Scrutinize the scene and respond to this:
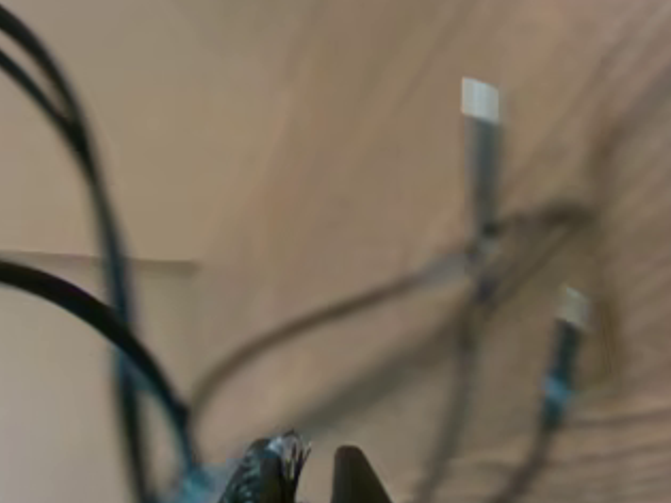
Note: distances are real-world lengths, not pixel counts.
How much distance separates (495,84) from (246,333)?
0.504 m

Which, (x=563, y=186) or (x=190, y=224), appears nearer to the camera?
(x=563, y=186)

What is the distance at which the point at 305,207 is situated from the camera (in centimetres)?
59.2

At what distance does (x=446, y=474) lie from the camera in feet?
1.204

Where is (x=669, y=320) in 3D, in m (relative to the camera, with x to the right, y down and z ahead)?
(0.112, 0.023, 0.234)

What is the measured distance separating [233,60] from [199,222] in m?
0.311

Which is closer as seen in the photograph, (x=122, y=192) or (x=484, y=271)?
(x=484, y=271)

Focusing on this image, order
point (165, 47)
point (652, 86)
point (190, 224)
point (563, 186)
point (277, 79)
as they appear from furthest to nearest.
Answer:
point (190, 224) > point (277, 79) > point (165, 47) > point (563, 186) > point (652, 86)

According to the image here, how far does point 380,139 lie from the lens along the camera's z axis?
0.453 m

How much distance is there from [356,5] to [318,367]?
0.914ft

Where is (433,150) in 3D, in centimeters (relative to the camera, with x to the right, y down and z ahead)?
(5.5, -5.7, 38.8)

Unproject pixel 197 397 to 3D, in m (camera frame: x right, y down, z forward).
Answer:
(-0.206, 0.216, 1.032)

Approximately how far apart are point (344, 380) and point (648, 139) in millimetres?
310

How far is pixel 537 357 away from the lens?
0.979ft

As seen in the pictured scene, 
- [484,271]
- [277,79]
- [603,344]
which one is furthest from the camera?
[277,79]

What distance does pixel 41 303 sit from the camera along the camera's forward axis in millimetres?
987

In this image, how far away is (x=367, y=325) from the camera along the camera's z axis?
465 mm

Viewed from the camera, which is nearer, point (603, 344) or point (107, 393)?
point (603, 344)

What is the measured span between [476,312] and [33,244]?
717 millimetres

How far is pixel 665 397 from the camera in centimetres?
23.6

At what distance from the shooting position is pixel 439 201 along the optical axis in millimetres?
379

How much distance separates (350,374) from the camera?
491 mm

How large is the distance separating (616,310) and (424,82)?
19.2cm
